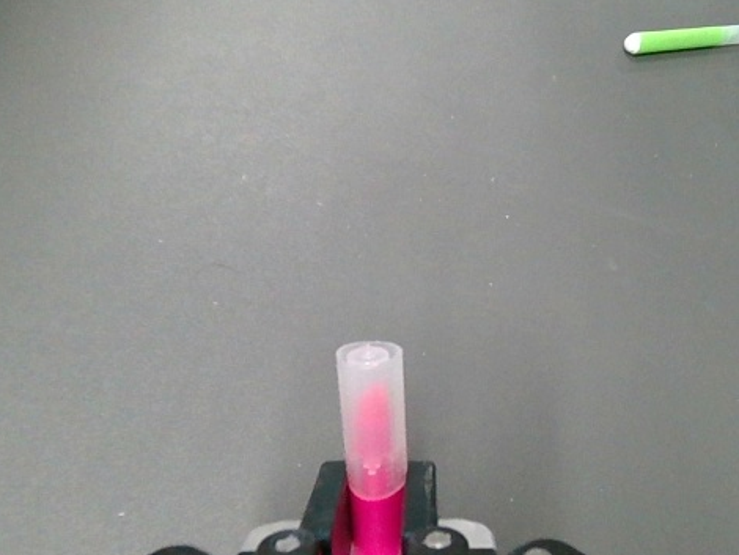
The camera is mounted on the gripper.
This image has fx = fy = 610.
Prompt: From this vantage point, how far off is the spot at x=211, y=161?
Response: 35.3 cm

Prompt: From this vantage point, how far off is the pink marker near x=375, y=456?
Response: 14.8 cm

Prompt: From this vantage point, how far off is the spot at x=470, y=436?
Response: 29.8 cm

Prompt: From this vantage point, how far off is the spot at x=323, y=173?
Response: 36.1 cm

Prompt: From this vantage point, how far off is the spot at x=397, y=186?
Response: 36.6 cm

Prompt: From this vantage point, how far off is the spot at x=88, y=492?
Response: 26.0 cm

